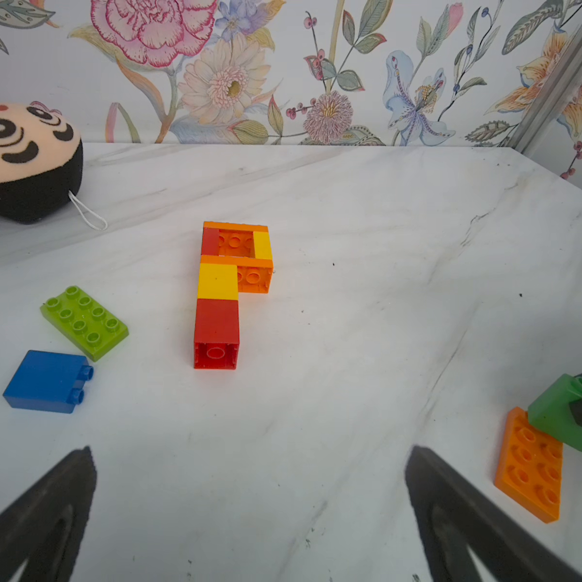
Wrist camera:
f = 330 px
### To push the plush doll off the nearer of the photo's left and right edges, which side of it do I poke, right or left?
right

### Swiping the blue brick near (x=50, y=377) away from the gripper: right or left, from the camera's view?
left

### If y grows downward from the top of the photo, does the small green brick near (x=73, y=312) have a bigger y than the plush doll?
yes

### If someone wants to set a spoon beside the plush doll on the side opposite the gripper, which side, right or left, in the camera's view should they use?
left

### In a list sorted by increasing x-coordinate, would an object exactly at the image centre come after or before the small green brick near (x=73, y=312)?
after

